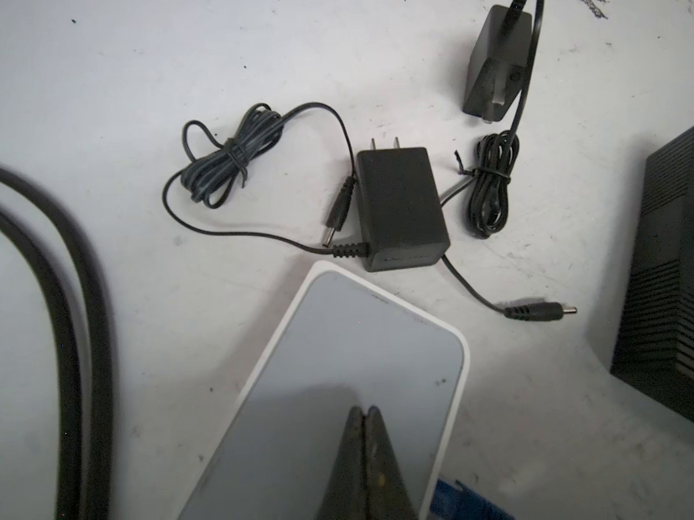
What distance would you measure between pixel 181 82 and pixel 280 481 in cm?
19.6

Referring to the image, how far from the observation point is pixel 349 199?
144 millimetres

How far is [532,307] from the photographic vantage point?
0.433 ft

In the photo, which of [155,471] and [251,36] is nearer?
[155,471]

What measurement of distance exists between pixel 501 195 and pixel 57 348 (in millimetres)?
203

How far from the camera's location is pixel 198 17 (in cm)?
19.4

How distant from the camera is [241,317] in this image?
0.427ft

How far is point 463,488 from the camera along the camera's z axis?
4.30 inches

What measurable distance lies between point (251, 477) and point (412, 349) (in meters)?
0.058

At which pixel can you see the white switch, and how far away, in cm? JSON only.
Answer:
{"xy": [344, 351], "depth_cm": 9.6}

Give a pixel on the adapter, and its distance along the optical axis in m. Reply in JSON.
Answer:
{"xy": [400, 209], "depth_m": 0.124}

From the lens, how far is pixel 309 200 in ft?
0.497

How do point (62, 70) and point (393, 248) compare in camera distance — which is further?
point (62, 70)

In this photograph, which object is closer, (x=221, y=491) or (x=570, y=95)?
(x=221, y=491)

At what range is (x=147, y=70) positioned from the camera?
175 millimetres

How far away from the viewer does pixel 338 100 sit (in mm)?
176

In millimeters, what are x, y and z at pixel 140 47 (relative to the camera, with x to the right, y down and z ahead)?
(-125, -121, 182)

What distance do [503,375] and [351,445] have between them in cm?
8.5

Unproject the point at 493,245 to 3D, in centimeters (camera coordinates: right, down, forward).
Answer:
(7.7, -0.7, 14.9)

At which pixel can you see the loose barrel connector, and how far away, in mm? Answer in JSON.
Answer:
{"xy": [538, 310], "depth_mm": 131}
